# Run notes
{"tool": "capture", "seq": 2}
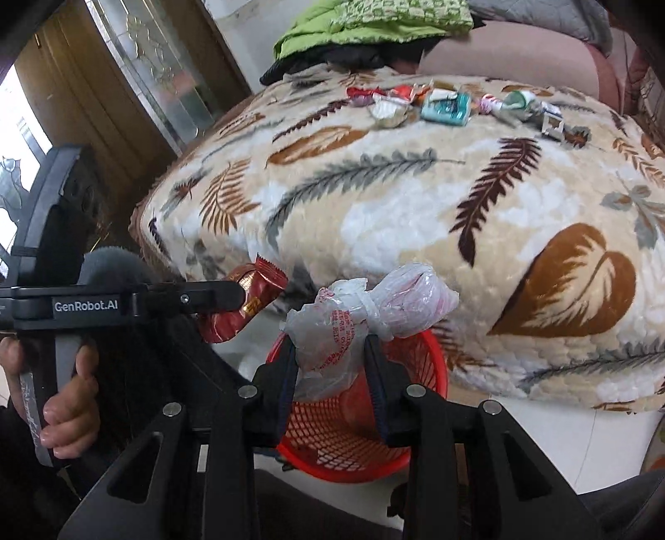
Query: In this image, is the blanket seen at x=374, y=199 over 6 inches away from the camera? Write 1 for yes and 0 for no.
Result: 1
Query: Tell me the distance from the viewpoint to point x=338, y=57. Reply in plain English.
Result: 23.2 inches or so.
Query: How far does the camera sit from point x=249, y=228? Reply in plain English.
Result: The camera is 12.4 inches from point x=249, y=228.
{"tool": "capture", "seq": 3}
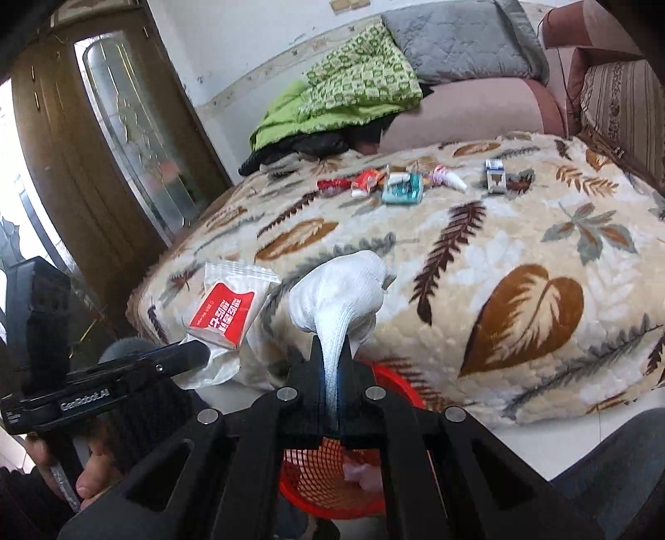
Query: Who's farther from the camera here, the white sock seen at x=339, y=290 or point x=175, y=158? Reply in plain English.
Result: It would be point x=175, y=158.
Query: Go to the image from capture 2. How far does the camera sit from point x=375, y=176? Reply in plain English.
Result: It's 10.2 inches away.
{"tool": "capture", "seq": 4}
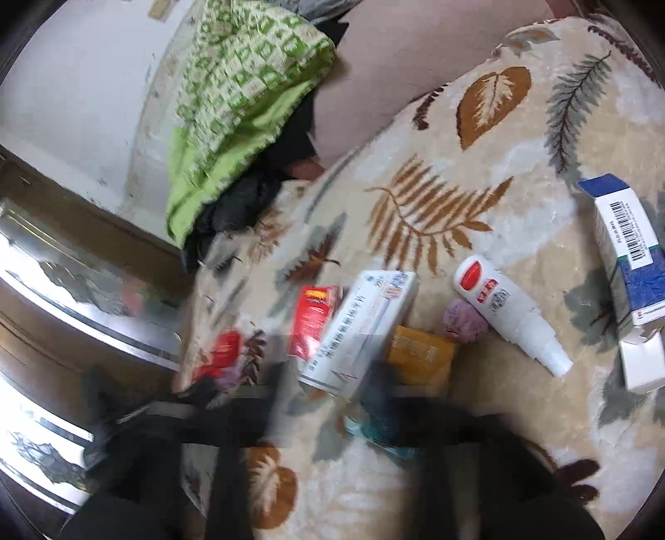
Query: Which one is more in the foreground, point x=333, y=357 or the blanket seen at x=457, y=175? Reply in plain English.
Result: It looks like point x=333, y=357 is nearer.
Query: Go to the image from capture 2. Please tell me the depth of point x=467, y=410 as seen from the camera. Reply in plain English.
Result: 2.7 inches, roughly.
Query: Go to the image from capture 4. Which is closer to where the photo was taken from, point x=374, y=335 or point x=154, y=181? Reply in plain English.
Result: The nearer one is point x=374, y=335.
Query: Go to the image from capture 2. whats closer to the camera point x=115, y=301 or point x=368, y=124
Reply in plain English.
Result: Point x=115, y=301, by the look of it.
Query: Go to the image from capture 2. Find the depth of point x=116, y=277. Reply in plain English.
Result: Close to 7.3 inches.
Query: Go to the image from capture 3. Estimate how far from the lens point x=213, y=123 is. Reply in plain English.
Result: Roughly 48.4 inches.
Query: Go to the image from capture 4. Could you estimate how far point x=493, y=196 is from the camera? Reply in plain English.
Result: 6.9 inches.
